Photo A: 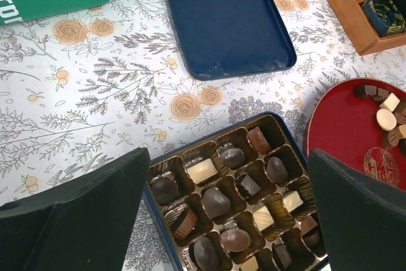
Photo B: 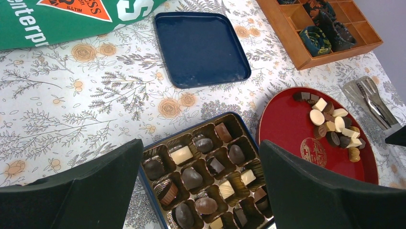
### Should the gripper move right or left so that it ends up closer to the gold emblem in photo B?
right

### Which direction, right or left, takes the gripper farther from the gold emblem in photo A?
left

